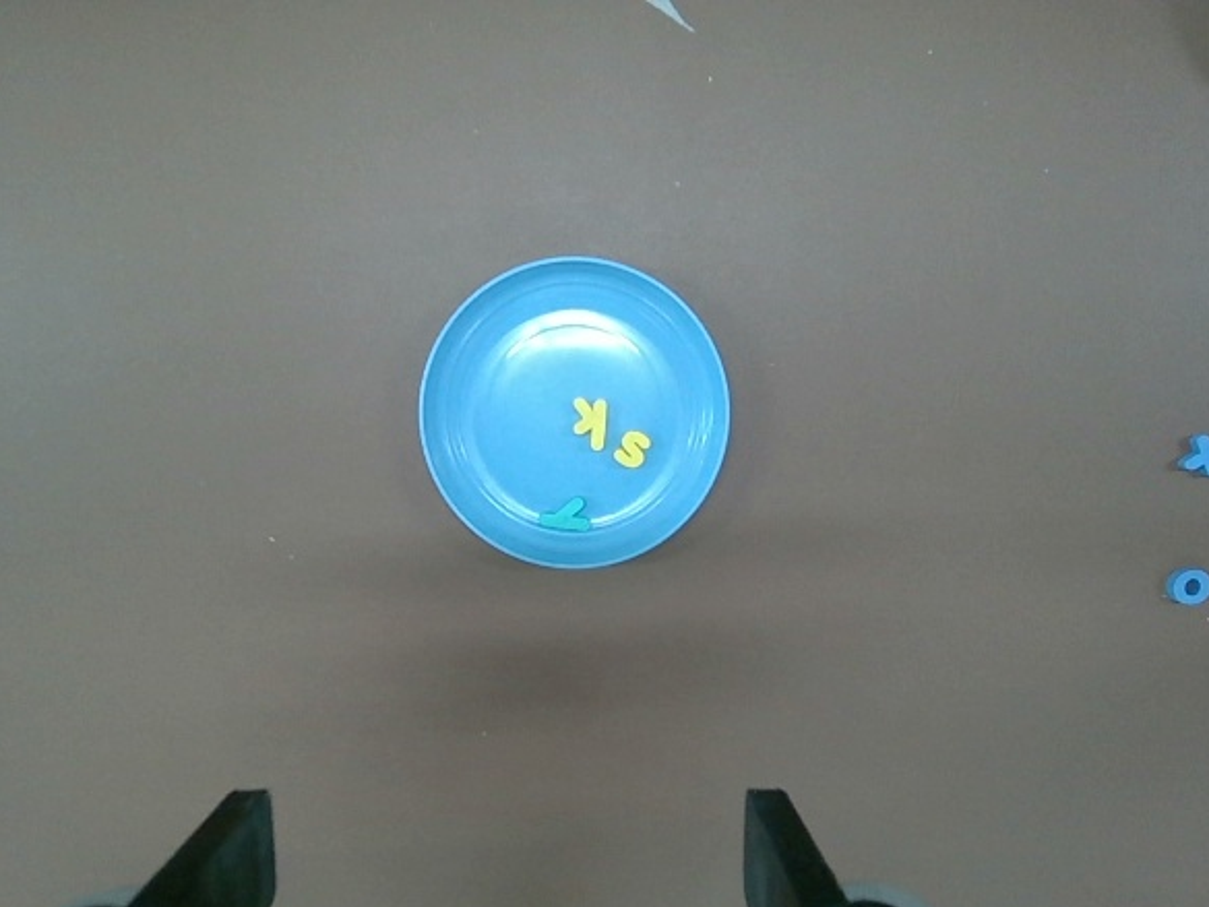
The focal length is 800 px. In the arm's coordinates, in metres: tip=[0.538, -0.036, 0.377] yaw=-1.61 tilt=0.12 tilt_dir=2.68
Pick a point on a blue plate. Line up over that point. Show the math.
Blue plate: at (577, 397)
Spot straight below the gripper: (573, 489)
Error right in the image ~ 0.004 m
Error up in the image ~ 0.060 m
Image right, in the arm's axes = (cos(yaw), sin(yaw)) = (cos(-1.61), sin(-1.61)) = (-0.039, -0.999)
Image up, in the arm's axes = (-sin(yaw), cos(yaw)) = (0.999, -0.039)
Move = error right * image right + error up * image up = 0.004 * (-0.039, -0.999) + 0.060 * (0.999, -0.039) = (0.060, -0.006) m
New position = tip + move = (0.538, -0.036) + (0.060, -0.006) = (0.598, -0.042) m
Distance to move = sqrt(0.060**2 + (-0.006)**2) = 0.060 m
Already lined up (within 0.02 m)? 0.060 >= 0.02, so no
